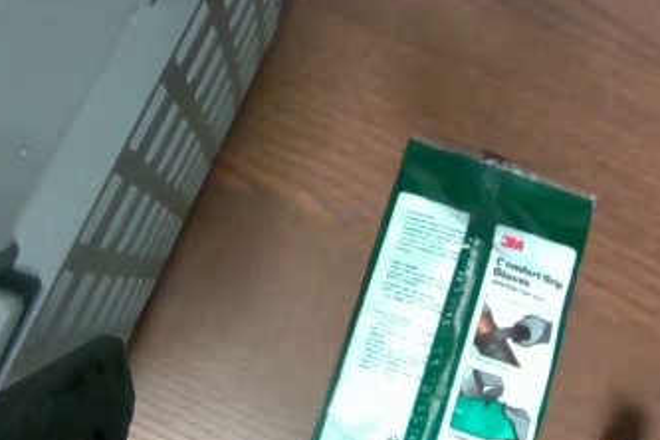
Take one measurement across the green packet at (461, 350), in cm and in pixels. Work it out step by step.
True span: about 13.3 cm
Endpoints: (356, 317), (551, 379)
Apparent span = sqrt((551 - 356)^2 + (379 - 317)^2) = 205 px
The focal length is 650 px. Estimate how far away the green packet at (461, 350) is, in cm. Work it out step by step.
Depth = focal length * true span / apparent span = 650 * 13.3 / 205 = 42.2 cm
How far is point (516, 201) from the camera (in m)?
0.451
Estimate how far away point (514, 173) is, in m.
0.458
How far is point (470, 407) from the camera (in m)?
0.406
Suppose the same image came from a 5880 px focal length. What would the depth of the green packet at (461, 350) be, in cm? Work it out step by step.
Depth = focal length * true span / apparent span = 5880 * 13.3 / 205 = 381.5 cm
